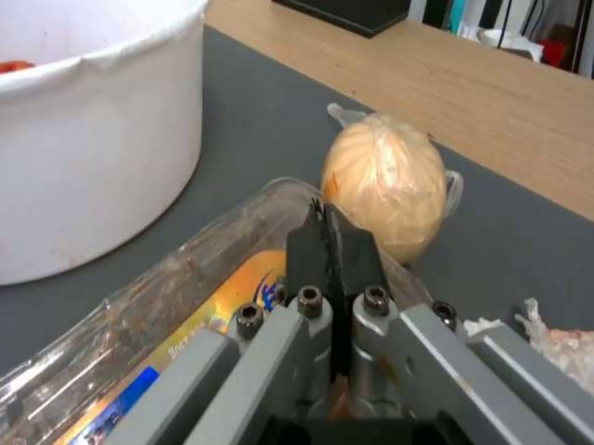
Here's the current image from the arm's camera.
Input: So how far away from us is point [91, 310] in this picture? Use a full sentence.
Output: The depth at point [91, 310] is 16.0 cm.
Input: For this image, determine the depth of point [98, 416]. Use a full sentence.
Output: The z-distance from the camera to point [98, 416] is 10.4 cm.
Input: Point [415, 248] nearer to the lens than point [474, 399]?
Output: No
